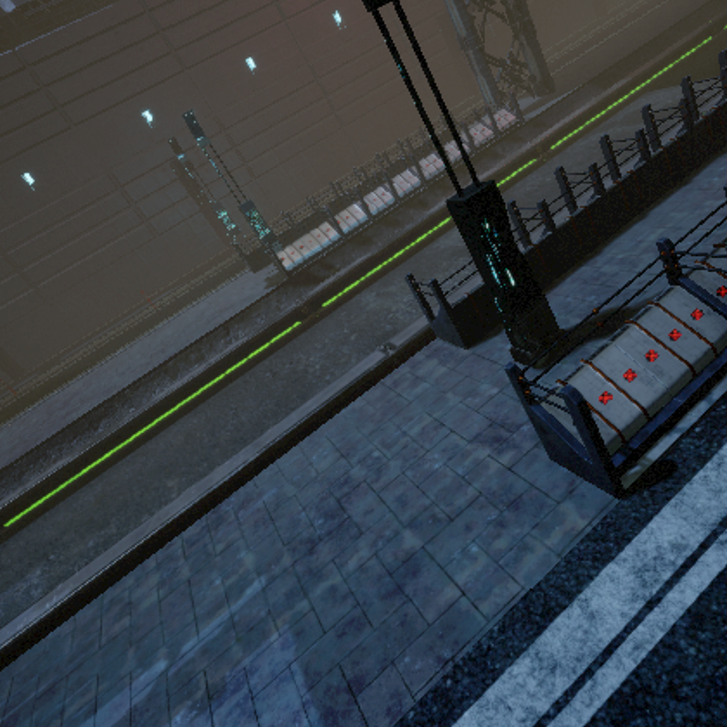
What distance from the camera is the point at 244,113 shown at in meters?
30.4

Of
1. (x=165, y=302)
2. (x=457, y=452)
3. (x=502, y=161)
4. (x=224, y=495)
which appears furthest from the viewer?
(x=165, y=302)

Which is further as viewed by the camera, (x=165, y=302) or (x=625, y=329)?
(x=165, y=302)

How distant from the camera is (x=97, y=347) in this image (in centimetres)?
2584

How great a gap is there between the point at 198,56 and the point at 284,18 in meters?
5.15

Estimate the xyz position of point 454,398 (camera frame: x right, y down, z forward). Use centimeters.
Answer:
(132, 49, 773)

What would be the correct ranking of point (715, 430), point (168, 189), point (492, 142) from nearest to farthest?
point (715, 430) → point (492, 142) → point (168, 189)

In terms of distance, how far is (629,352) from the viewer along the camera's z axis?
549 cm

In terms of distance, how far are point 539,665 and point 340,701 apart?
1.81m

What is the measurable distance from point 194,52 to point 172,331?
16.7 meters

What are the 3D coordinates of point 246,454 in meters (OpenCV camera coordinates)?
(-2.06, 1.65, 10.62)

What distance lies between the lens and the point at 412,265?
16.8 metres

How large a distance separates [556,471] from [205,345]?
14302mm

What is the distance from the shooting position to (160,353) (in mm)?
18945

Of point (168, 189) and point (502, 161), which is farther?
point (168, 189)

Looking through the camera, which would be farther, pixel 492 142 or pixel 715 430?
pixel 492 142

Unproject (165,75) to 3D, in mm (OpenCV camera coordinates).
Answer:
(-9628, -14383, 28756)

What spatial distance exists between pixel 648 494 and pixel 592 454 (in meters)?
0.65

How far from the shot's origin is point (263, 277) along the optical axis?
20.6 metres

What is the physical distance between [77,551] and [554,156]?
18.0 metres

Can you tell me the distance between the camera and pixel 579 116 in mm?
18714

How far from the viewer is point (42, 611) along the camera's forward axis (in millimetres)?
9892

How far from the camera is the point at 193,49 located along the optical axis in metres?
28.9
